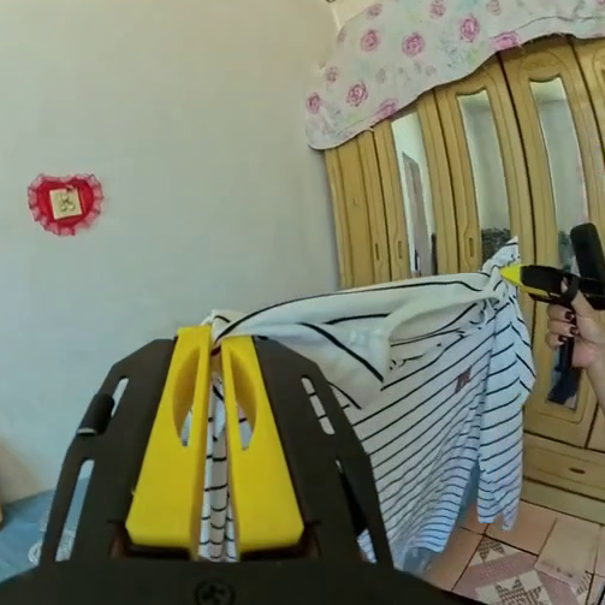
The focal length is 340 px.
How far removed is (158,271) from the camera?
140.0 cm

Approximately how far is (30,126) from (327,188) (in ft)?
5.76

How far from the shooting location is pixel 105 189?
3.978 feet

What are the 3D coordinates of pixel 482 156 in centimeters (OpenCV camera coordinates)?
(91.9, -71.6, 152.9)

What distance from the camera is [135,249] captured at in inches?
51.94

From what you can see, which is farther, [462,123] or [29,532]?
[462,123]

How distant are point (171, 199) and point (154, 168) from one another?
0.523ft

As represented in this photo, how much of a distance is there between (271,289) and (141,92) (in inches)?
47.95

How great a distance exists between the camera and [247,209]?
5.772 ft

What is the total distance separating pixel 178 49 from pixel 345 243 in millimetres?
1471

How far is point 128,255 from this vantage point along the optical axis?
1297 millimetres

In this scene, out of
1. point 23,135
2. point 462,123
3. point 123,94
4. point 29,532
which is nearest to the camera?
point 29,532

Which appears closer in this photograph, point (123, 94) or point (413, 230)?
point (123, 94)

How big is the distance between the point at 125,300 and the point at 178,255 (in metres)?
0.32

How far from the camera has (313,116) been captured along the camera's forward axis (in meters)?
2.02

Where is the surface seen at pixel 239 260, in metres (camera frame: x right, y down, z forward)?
(-0.317, -0.221, 1.731)

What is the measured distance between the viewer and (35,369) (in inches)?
39.75

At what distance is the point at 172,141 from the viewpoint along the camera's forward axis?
4.682 feet

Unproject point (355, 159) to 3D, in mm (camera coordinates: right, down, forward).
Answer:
(342, -847, 1968)

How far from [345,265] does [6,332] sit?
6.220 feet

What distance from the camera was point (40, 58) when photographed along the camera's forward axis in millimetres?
940

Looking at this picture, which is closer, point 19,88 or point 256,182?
point 19,88

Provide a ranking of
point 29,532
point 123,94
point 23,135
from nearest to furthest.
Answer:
point 29,532 < point 23,135 < point 123,94
